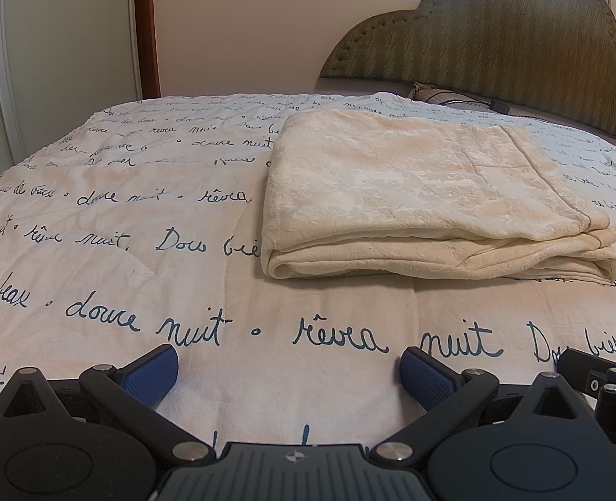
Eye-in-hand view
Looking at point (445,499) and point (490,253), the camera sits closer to point (445,499).
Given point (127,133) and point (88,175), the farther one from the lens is point (127,133).
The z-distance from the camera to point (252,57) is 1.30 m.
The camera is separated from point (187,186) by 0.28 m.
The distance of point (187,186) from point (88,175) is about 0.12 m.
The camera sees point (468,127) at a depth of 0.36 m.
